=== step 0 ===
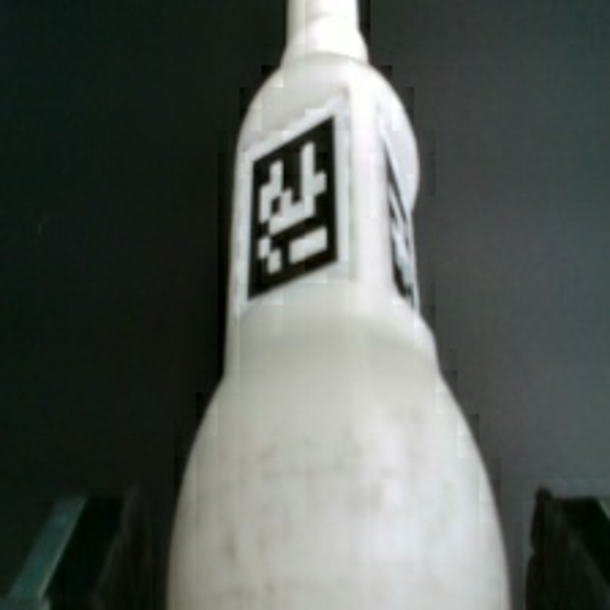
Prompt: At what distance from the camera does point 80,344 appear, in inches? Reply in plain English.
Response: The distance between the lens and point 80,344 is 4.9 inches.

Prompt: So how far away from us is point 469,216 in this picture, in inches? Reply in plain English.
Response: The distance between the lens and point 469,216 is 5.2 inches.

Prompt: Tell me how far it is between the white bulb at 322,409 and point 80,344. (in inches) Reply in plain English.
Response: Measured point to point, the white bulb at 322,409 and point 80,344 are 3.6 inches apart.

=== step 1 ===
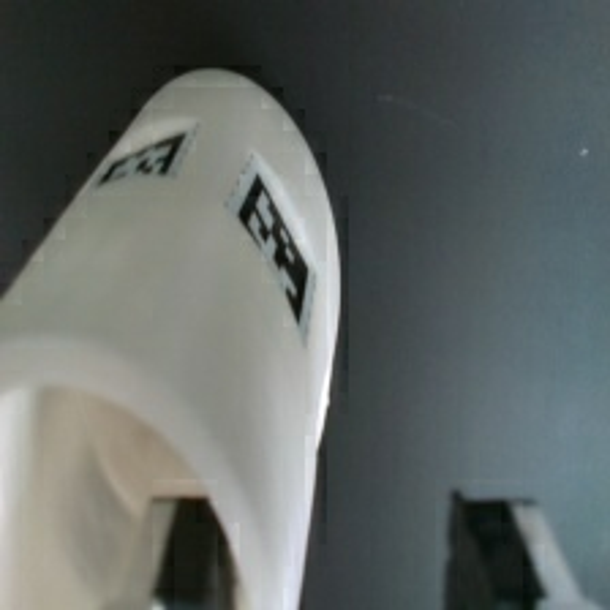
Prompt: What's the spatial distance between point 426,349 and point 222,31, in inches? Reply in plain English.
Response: The straight-line distance between point 426,349 and point 222,31 is 3.9 inches.

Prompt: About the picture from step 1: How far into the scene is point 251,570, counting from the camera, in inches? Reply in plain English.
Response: Looking through the camera, point 251,570 is about 2.8 inches away.

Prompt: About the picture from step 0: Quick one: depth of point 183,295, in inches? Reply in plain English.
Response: Point 183,295 appears at a camera distance of 5.1 inches.

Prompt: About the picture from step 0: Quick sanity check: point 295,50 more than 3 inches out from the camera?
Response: Yep.

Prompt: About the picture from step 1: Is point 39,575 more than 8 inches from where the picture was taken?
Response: Nope.

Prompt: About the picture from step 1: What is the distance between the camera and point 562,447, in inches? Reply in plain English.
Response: Looking through the camera, point 562,447 is about 6.7 inches away.

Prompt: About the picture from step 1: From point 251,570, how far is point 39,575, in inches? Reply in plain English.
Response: Straight-line distance, point 251,570 to point 39,575: 2.4 inches.

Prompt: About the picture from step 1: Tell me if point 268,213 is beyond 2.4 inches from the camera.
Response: Yep.

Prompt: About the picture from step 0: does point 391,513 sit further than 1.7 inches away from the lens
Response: Yep.

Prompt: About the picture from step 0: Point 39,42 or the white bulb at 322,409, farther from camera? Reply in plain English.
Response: Measured from the camera, the farther of point 39,42 and the white bulb at 322,409 is point 39,42.

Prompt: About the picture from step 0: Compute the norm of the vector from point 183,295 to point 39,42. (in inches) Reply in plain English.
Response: The estimated distance from point 39,42 to point 183,295 is 3.0 inches.

